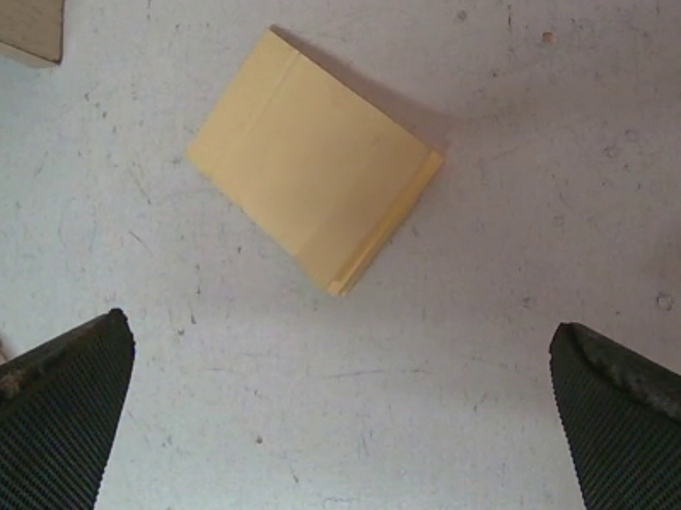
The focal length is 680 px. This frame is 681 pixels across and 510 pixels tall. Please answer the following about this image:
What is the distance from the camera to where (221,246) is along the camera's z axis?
22.3 cm

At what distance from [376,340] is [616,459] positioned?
9.5 cm

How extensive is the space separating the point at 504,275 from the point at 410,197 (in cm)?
3.4

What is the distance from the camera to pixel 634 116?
0.178m

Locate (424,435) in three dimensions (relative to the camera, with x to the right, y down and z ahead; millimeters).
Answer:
(24, 52, 194)

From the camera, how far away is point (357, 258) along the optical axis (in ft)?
0.647

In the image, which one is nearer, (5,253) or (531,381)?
(531,381)

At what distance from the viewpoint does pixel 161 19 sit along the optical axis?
0.777ft

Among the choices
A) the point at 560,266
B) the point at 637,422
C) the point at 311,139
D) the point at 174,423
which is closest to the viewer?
the point at 637,422

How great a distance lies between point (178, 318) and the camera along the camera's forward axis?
0.746ft

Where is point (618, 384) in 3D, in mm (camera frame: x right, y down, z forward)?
(47, 22, 112)

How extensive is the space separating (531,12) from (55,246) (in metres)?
0.182

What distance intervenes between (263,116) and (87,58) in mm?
82

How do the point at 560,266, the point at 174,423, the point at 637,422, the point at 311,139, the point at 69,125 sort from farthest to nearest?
the point at 69,125 → the point at 174,423 → the point at 311,139 → the point at 560,266 → the point at 637,422

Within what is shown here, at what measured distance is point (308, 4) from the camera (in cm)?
21.6

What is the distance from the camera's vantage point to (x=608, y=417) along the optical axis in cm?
11.7

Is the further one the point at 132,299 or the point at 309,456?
the point at 132,299

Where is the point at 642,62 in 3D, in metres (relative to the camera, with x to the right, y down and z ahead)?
(0.080, -0.051, 0.178)

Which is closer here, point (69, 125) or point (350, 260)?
point (350, 260)

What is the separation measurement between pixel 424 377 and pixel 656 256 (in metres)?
0.071

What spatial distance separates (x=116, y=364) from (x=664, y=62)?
155mm

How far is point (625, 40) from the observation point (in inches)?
7.07

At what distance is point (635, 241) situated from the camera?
0.176 meters
